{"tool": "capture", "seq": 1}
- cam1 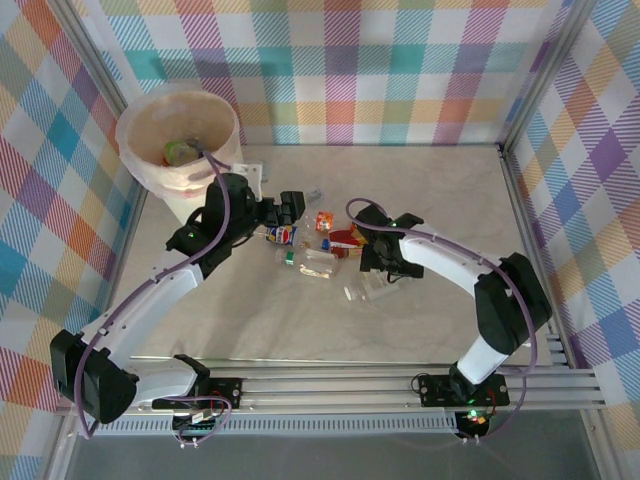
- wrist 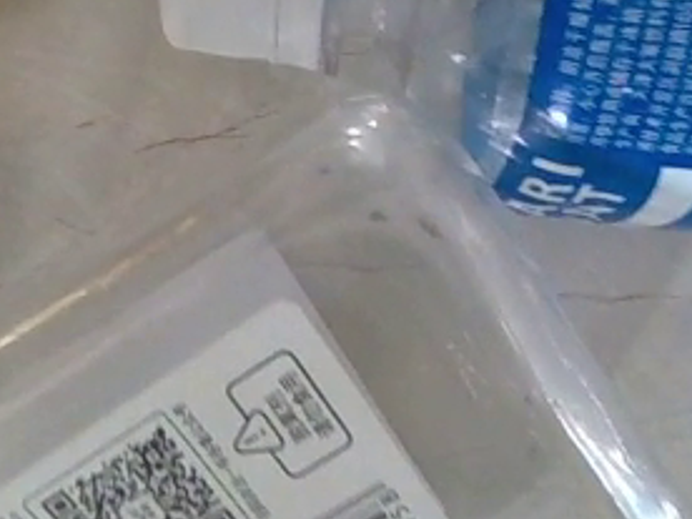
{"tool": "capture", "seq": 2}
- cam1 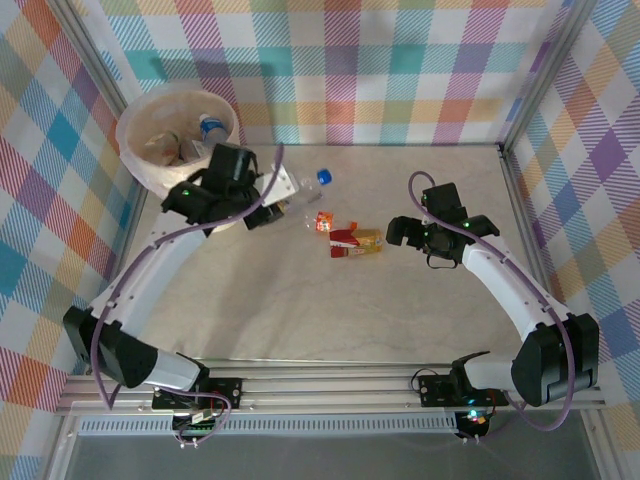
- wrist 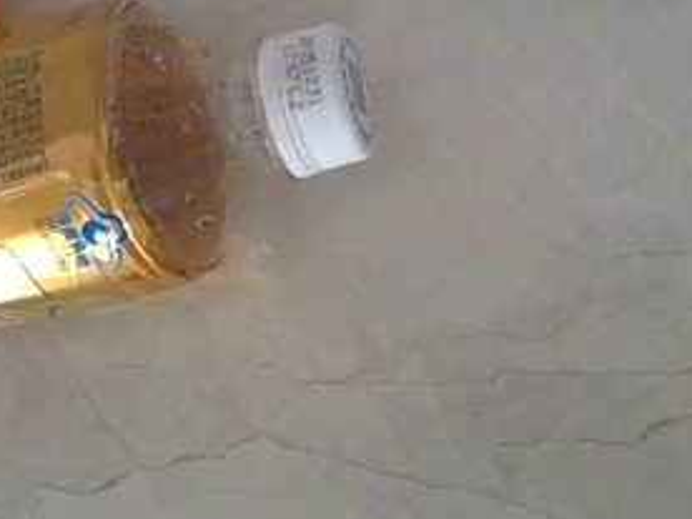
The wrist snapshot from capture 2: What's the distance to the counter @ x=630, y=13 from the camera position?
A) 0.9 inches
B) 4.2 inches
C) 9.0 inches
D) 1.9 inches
C

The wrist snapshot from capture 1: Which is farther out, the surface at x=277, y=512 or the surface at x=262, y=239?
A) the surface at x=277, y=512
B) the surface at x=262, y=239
B

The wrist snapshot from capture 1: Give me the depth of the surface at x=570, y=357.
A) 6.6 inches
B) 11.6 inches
A

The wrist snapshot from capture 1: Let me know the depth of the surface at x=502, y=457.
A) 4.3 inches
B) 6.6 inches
B

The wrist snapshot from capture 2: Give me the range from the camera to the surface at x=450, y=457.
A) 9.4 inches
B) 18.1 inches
A

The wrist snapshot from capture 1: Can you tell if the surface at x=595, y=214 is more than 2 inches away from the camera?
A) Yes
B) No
A

